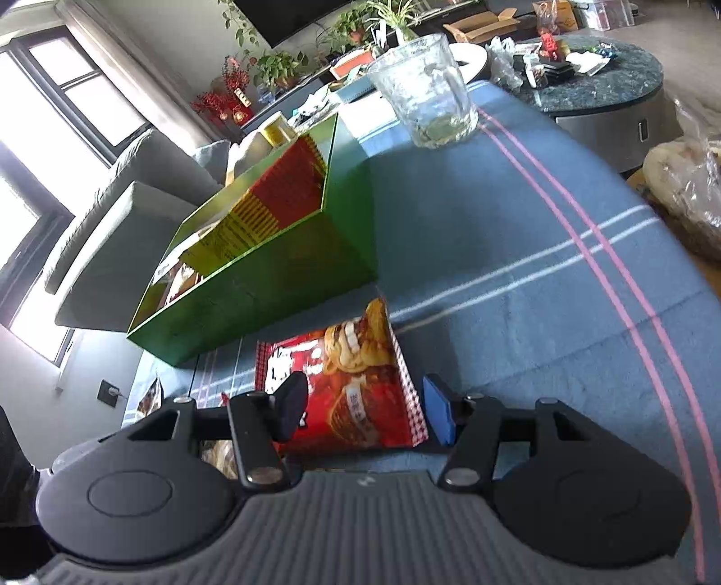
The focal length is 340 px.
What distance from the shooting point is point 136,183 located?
0.51 m

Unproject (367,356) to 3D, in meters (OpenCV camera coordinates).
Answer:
(0.002, 0.029, 0.171)

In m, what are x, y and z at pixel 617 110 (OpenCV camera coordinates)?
(0.538, -0.402, 0.473)

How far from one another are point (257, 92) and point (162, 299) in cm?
233.7

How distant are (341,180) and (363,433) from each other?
0.599ft

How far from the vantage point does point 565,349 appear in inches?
5.45

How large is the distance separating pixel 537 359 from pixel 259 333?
0.22m

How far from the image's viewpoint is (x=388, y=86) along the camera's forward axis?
0.26 meters

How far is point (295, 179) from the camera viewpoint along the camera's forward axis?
0.787 ft

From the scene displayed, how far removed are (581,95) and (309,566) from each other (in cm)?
85.0

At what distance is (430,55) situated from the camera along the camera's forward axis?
22.5cm

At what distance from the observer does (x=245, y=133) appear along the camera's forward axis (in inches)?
83.92

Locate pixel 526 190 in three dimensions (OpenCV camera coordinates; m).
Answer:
(0.115, -0.077, 0.210)

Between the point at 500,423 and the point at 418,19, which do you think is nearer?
the point at 500,423

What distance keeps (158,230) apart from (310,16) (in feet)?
7.29

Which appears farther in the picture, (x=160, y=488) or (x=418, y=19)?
(x=418, y=19)

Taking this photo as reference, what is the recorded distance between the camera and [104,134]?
142.1 centimetres

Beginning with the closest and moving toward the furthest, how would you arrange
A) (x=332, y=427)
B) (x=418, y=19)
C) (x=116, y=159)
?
(x=332, y=427) → (x=116, y=159) → (x=418, y=19)

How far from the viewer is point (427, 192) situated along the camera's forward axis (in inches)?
10.54

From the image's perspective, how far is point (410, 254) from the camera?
23.6cm

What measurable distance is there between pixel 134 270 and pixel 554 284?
0.78 metres

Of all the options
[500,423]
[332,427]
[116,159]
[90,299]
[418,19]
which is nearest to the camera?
[500,423]

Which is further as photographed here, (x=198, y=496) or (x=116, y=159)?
(x=116, y=159)
